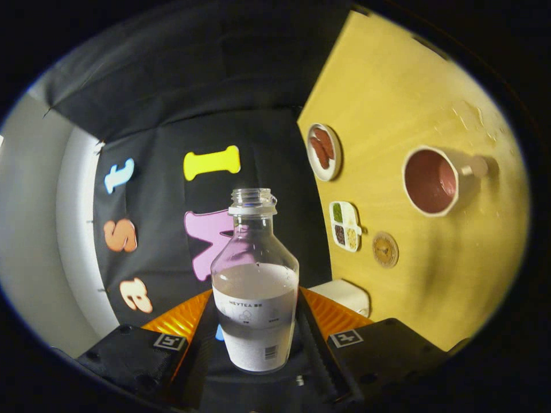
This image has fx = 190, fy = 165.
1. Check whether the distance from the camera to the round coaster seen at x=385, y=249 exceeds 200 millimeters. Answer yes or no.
Yes.
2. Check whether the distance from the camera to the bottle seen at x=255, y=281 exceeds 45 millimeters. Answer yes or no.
Yes.
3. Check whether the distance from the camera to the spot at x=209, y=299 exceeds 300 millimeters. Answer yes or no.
No.
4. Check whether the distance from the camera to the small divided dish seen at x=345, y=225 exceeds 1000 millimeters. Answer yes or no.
No.
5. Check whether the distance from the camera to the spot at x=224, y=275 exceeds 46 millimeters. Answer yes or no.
Yes.
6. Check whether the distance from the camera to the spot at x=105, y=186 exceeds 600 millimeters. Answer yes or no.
Yes.
